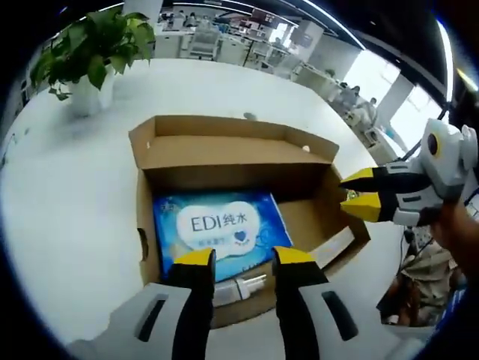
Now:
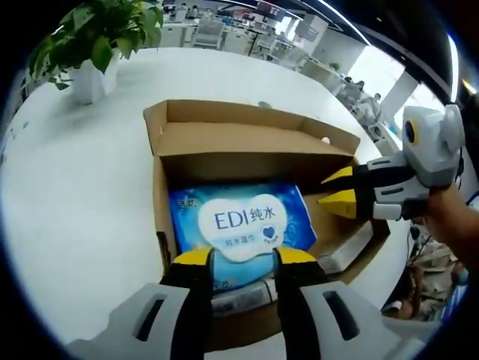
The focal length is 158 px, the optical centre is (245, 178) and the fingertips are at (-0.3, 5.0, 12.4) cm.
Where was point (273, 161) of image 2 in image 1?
[250, 171]
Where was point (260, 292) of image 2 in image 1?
[229, 290]
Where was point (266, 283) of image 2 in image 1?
[236, 282]
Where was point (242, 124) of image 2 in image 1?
[224, 136]
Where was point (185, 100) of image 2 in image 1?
[173, 116]
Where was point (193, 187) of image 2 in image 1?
[173, 195]
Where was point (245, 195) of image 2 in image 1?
[219, 202]
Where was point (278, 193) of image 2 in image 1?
[252, 201]
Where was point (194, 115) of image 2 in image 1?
[180, 129]
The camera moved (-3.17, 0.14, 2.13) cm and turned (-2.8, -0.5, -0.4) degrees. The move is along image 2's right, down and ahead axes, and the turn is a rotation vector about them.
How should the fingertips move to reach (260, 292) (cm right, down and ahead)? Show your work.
Match in image 1: (229, 290)
Lens distortion: too large to triangulate
Depth by eye: about 13.0 cm
Right of the camera: about 1.5 cm
Down from the camera: about 11.6 cm
Offset = (right, down, depth) - fingertips = (1.5, 11.6, 13.0) - (-0.3, 5.0, 12.4) = (1.8, 6.6, 0.6) cm
Between the fingers? no
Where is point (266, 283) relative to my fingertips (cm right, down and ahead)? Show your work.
Match in image 1: (236, 282)
Lens distortion: too large to triangulate
Depth by eye: about 13.9 cm
Right of the camera: about 2.2 cm
Down from the camera: about 11.1 cm
Offset = (right, down, depth) - fingertips = (2.2, 11.1, 13.9) - (-0.3, 5.0, 12.4) = (2.5, 6.1, 1.5) cm
Between the fingers? no
